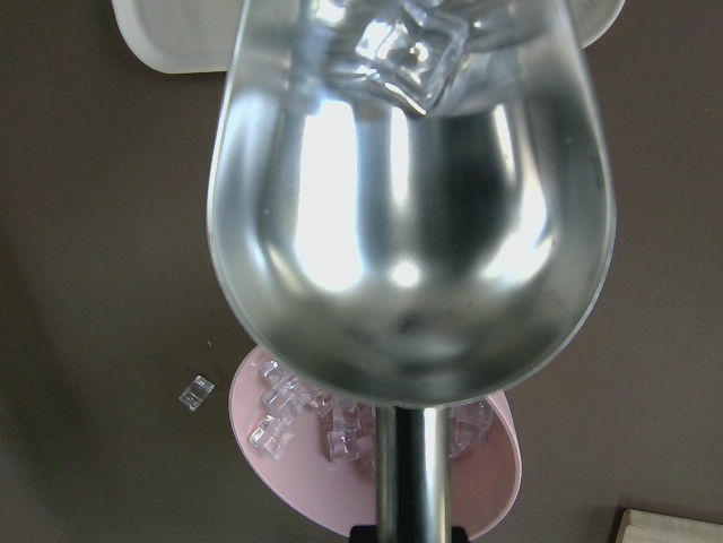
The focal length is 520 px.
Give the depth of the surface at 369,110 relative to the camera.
14.6 cm
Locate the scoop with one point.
412,226
